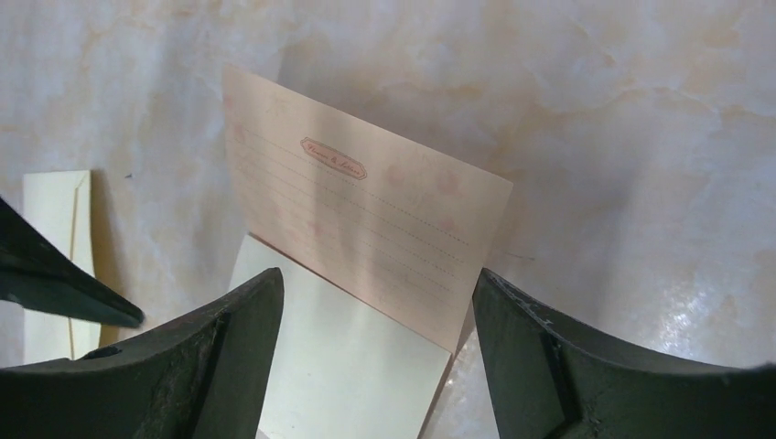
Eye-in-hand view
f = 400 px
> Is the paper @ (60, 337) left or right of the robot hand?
The paper @ (60, 337) lies to the gripper's left.
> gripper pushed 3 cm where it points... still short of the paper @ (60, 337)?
yes
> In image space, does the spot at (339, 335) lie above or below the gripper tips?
In the photo, the spot at (339, 335) is below the gripper tips.
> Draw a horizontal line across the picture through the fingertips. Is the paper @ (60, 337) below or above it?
In the picture, the paper @ (60, 337) is below the fingertips.
